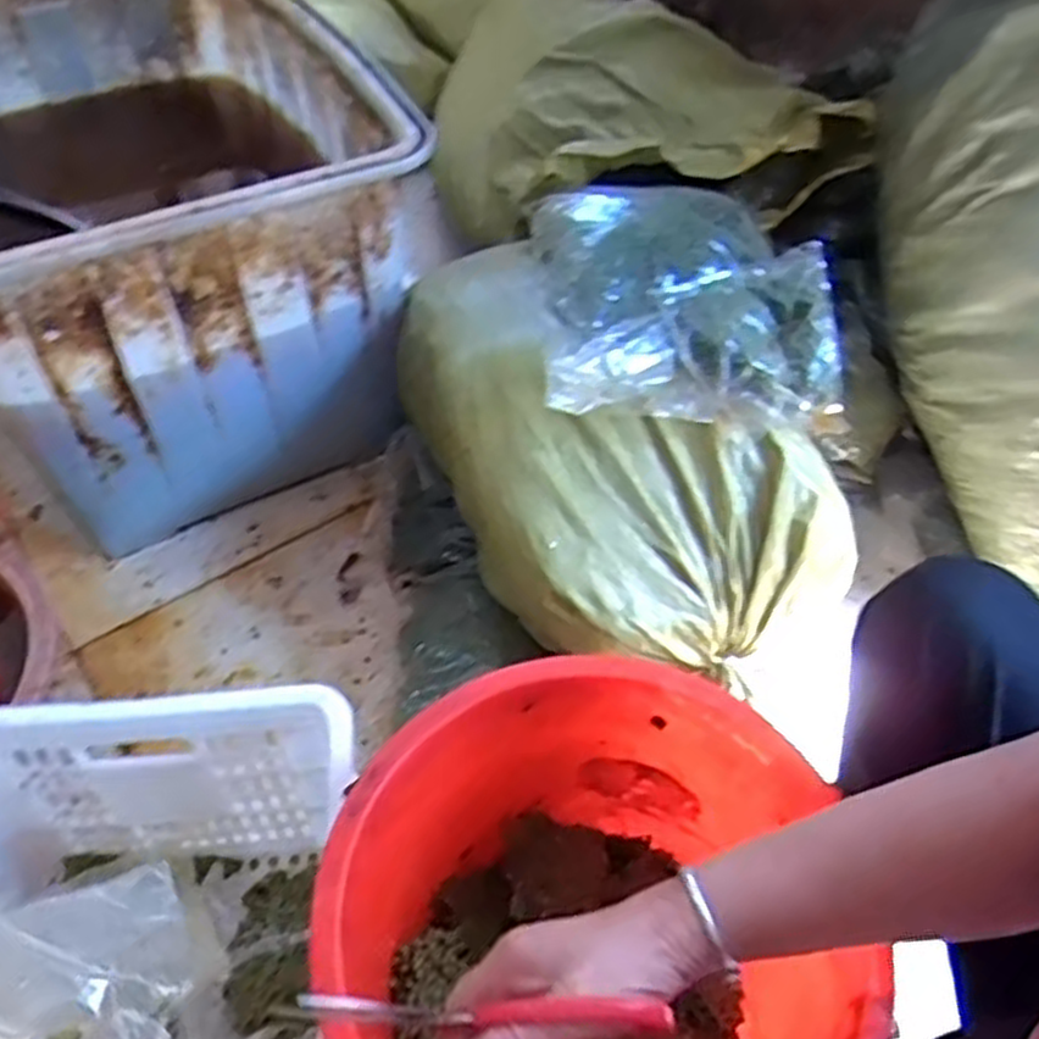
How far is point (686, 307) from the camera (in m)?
0.890
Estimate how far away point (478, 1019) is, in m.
0.390
